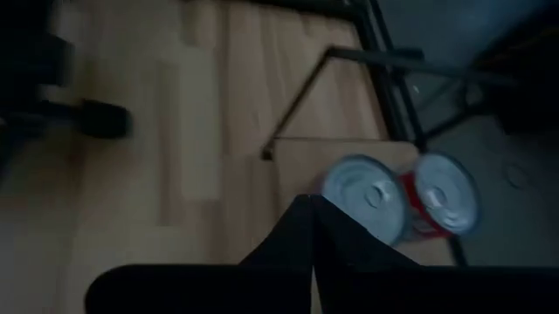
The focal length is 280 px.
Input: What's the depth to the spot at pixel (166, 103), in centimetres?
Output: 32.8
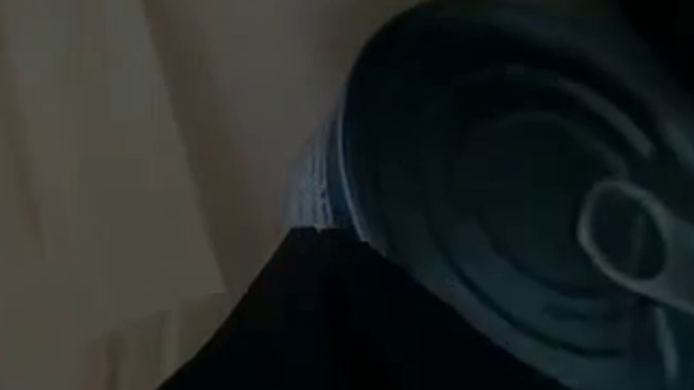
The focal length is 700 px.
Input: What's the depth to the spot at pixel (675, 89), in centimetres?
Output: 13.5
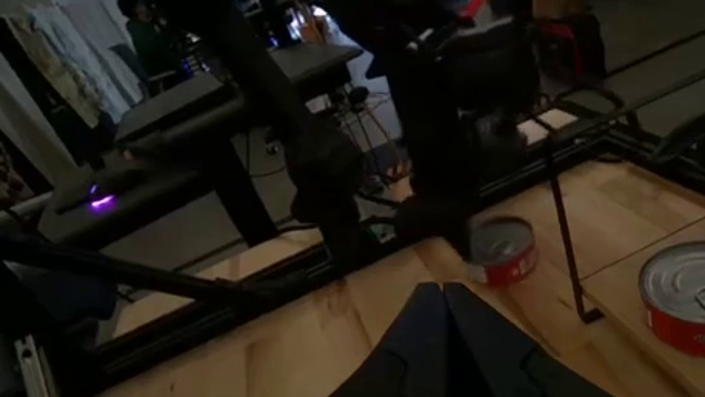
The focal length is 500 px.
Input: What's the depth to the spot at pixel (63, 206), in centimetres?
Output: 114.0
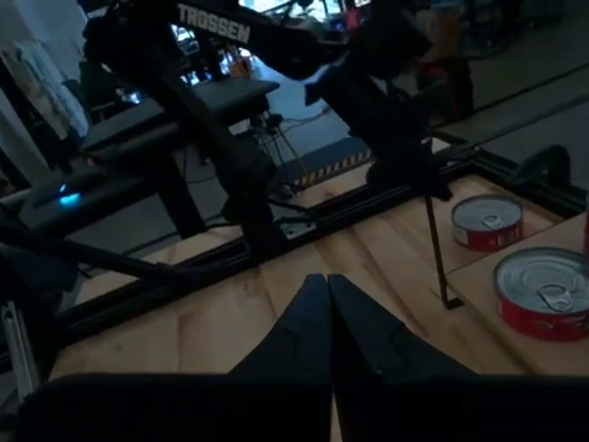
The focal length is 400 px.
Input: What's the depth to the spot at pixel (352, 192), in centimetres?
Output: 69.6
